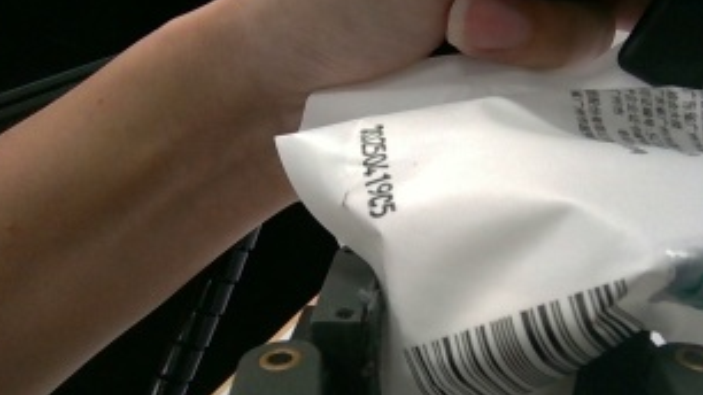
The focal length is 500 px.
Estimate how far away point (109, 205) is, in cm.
14.9
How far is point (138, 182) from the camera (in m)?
0.15
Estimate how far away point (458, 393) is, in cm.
7.8
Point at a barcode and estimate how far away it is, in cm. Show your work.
Pixel: (485, 366)
Endpoints: (420, 391), (634, 321)
Size in pixels = √((634 − 420)² + (391 − 321)²) = 225 px
True size ≈ 3.4 cm
Distance = focal length × true size / size in pixels = 500 × 3.4 / 225 = 7.6 cm
